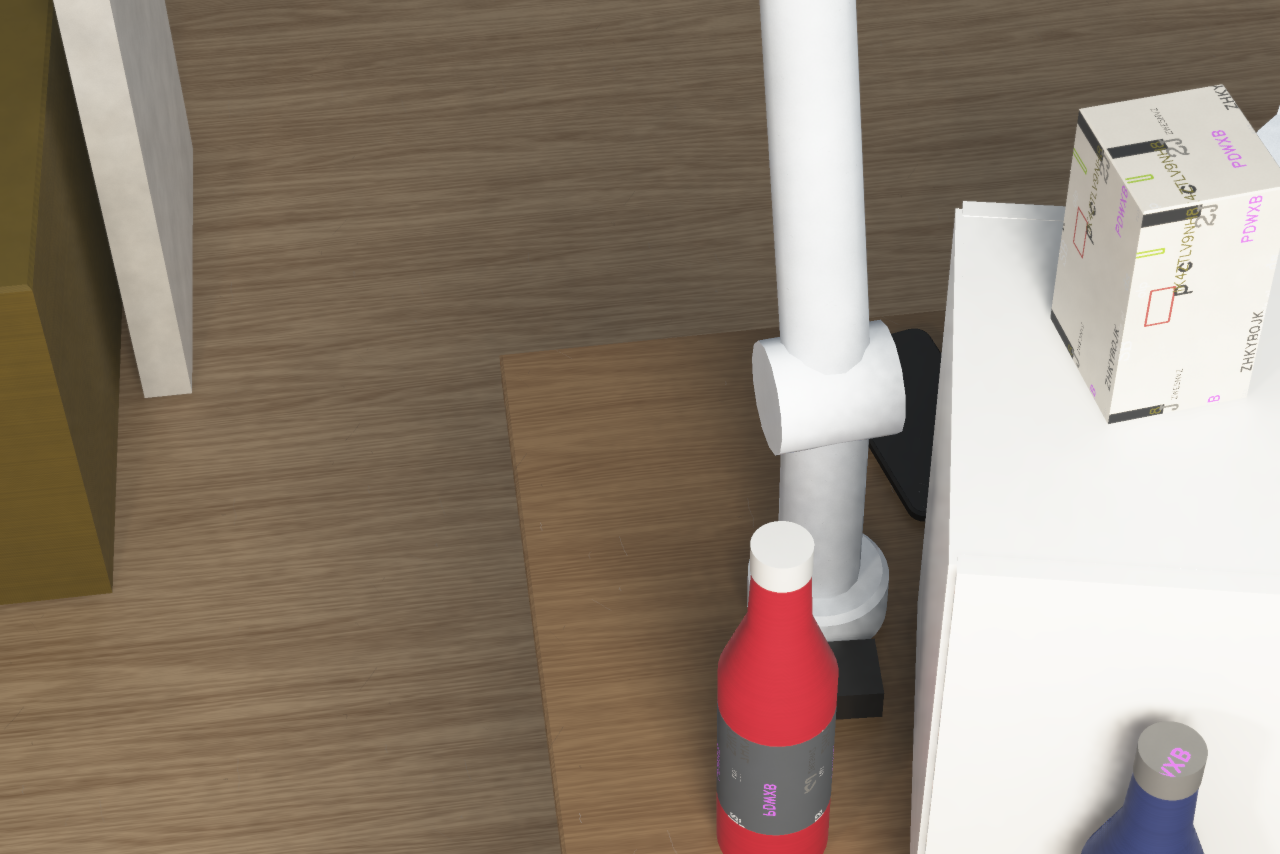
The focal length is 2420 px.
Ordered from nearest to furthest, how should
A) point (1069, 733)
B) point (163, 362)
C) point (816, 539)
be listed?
1. point (1069, 733)
2. point (816, 539)
3. point (163, 362)

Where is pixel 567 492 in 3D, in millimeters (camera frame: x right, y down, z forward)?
(-44, 40, 1478)

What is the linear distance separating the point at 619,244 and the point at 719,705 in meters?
1.483

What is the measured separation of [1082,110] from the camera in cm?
105.0

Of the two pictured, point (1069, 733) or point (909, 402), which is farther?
point (909, 402)

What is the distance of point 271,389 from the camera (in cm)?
250.2

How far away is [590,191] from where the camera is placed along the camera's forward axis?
2717 millimetres

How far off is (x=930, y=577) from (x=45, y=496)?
1189 millimetres

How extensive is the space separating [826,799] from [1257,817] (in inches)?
9.03

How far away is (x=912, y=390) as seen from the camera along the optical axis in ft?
4.997

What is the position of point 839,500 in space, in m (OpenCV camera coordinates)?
(0.108, 0.040, 1.312)

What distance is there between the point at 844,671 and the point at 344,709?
94.7 cm

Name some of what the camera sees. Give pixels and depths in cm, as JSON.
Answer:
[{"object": "box", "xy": [1166, 252], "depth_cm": 102.1}]

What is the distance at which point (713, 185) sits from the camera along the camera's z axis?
107.12 inches

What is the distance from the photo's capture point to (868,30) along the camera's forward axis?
2.921m

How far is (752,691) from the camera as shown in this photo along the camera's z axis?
3.864 feet

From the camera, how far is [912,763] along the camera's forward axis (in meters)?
1.330

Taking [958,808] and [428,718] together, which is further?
[428,718]
